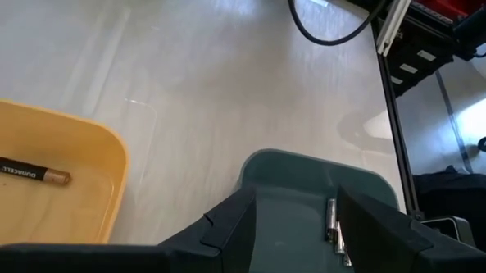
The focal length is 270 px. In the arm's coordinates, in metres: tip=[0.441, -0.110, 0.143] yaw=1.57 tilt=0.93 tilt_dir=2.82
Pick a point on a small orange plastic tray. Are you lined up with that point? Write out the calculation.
Small orange plastic tray: at (52, 213)
Where the gripper would land if lowered straight down: (211, 249)
Gap right in the picture: about -0.119 m
Gap up in the picture: about 0.016 m
Picture right, in the arm's axes = (cos(yaw), sin(yaw)) = (cos(1.57), sin(1.57)) = (0.001, 1.000)
Picture up, in the arm's axes = (-sin(yaw), cos(yaw)) = (-1.000, 0.001)
Move = gap right * picture right + gap up * picture up = -0.119 * (0.001, 1.000) + 0.016 * (-1.000, 0.001) = (-0.016, -0.119) m
New position = tip + move = (0.441, -0.110) + (-0.016, -0.119) = (0.425, -0.229) m
Distance to move = sqrt((-0.016)^2 + (-0.119)^2) = 0.120 m
Lined up (within 0.02 m)? 0.120 >= 0.02, so no
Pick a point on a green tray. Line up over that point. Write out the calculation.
Green tray: at (296, 179)
Where the gripper would land if lowered straight down: (211, 249)
Gap right in the picture: about 0.068 m
Gap up in the picture: about 0.063 m
Picture right, in the arm's axes = (cos(yaw), sin(yaw)) = (cos(1.57), sin(1.57)) = (0.001, 1.000)
Picture up, in the arm's axes = (-sin(yaw), cos(yaw)) = (-1.000, 0.001)
Move = gap right * picture right + gap up * picture up = 0.068 * (0.001, 1.000) + 0.063 * (-1.000, 0.001) = (-0.063, 0.068) m
New position = tip + move = (0.441, -0.110) + (-0.063, 0.068) = (0.378, -0.042) m
Distance to move = sqrt((-0.063)^2 + 0.068^2) = 0.093 m
Lined up before moving (within 0.02 m)? 0.093 >= 0.02, so no
